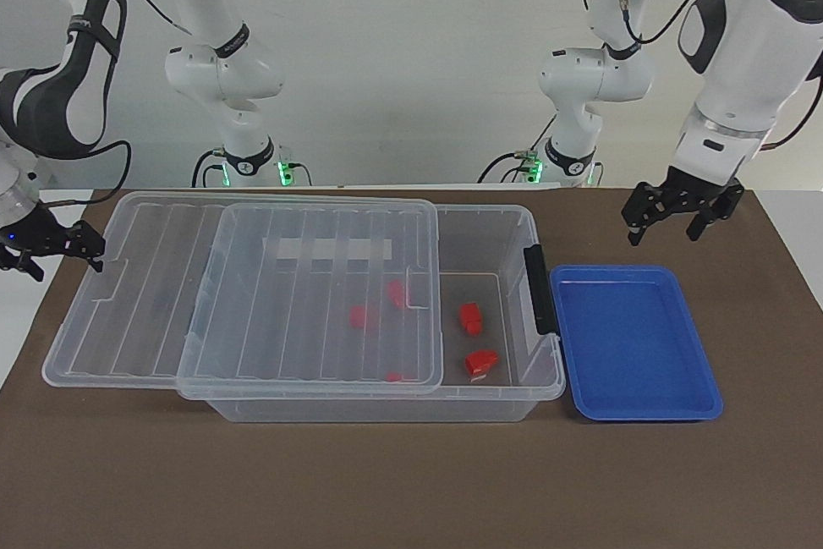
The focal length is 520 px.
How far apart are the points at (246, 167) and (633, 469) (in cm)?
107.0
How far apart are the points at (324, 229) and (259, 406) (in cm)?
33.5
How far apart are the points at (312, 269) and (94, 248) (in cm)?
33.3
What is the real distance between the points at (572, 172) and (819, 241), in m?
0.57
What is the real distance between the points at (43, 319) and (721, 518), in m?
1.26
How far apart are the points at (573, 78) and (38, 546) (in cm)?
128.0
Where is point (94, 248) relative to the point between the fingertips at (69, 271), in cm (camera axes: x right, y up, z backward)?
7.3, 3.5, 5.3
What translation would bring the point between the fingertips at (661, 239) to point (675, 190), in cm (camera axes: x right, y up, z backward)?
-2.6, 5.5, 9.2
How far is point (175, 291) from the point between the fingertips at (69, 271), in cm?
18.1
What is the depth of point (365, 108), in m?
1.78
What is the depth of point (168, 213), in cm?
92.9
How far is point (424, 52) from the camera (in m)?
1.62
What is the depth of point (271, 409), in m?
0.92
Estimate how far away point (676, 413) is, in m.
0.90
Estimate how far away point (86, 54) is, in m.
0.65
